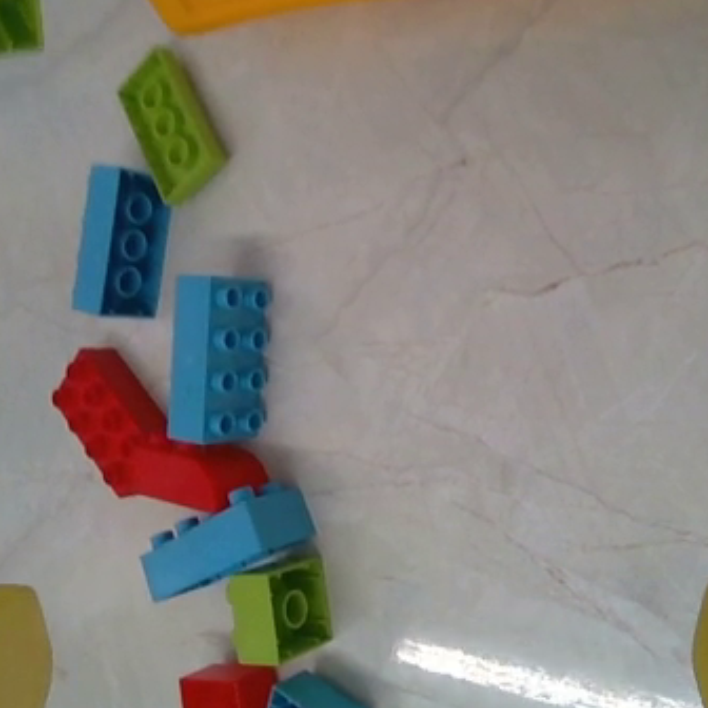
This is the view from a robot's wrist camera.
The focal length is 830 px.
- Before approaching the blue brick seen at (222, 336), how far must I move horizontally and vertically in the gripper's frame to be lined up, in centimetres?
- left 5.2 cm, down 7.2 cm
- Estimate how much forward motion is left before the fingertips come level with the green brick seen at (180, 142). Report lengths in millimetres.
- 274 mm
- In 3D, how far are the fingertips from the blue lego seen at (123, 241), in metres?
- 0.285 m
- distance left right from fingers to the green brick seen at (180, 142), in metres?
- left 0.076 m
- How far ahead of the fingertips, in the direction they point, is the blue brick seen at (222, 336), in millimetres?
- 205 mm
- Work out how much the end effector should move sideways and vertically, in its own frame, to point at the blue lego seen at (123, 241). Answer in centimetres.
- left 10.1 cm, down 5.6 cm
